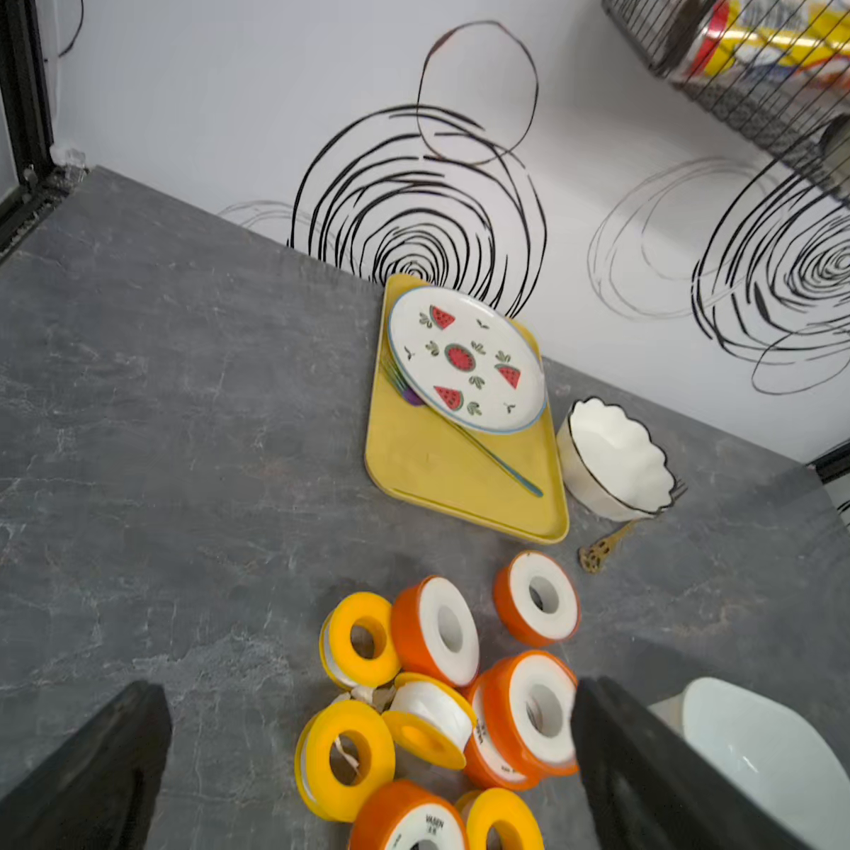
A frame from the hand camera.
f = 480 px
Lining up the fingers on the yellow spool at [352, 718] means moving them 10 millimeters to the left and 199 millimeters down.
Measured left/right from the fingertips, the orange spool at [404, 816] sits 20 millimeters to the right.
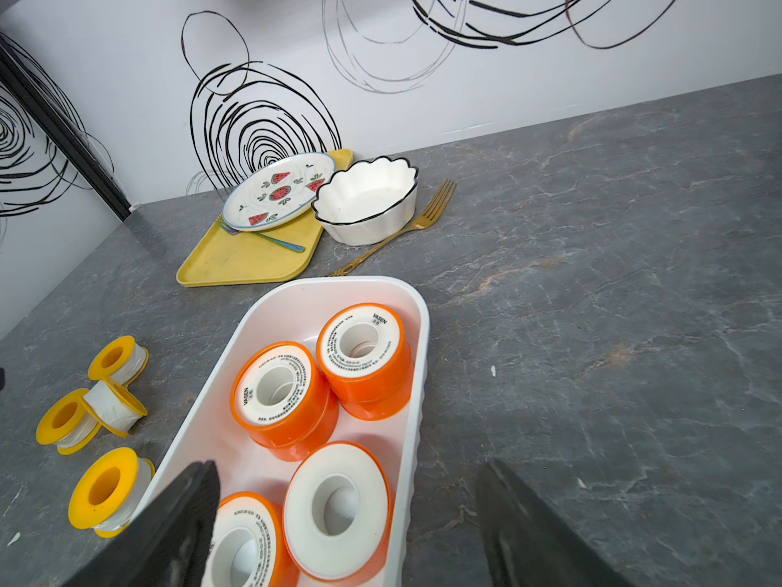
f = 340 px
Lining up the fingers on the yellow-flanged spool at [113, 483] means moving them 203 millimeters to the left and 185 millimeters down.
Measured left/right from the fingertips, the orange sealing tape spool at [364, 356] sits 11 millimeters to the right.
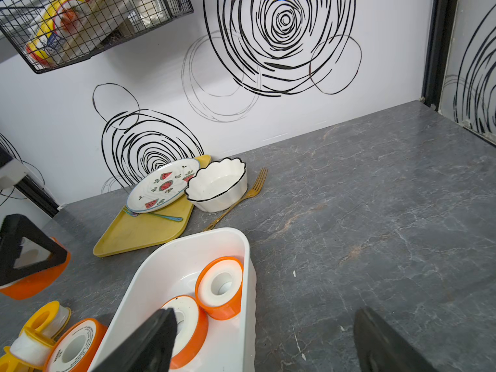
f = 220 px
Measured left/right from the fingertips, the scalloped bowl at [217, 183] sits 114 millimeters to the left.
